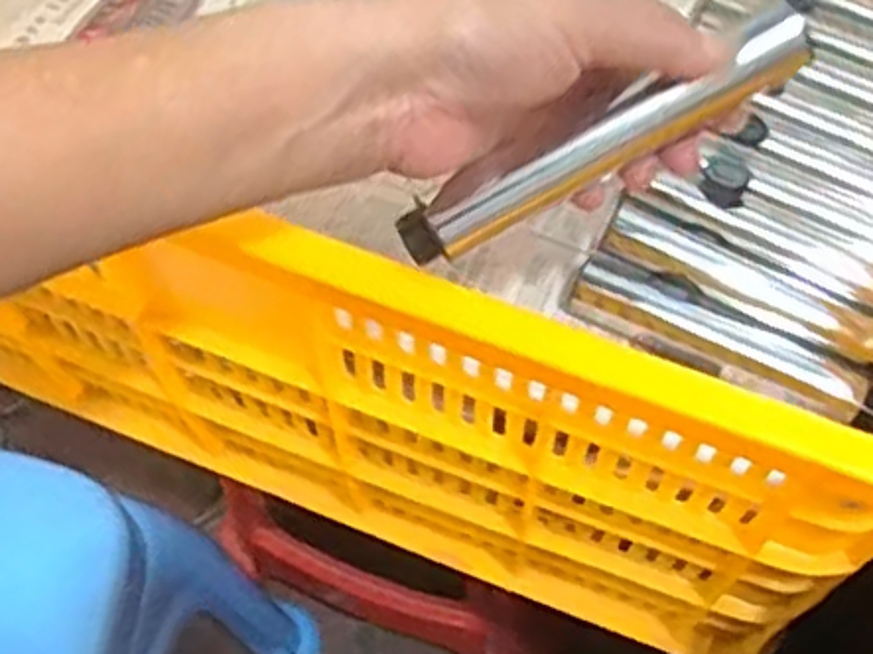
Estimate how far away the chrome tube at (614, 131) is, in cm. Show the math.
Edges: (406, 254), (808, 28)
Real size ≈ 15.7 cm
Size in pixels = √((808 - 406)² + (254 - 28)²) = 461 px
Focal length ≈ 1110 px
Distance from the camera = focal length · real size / size in pixels = 1110 · 15.7 / 461 = 37.8 cm
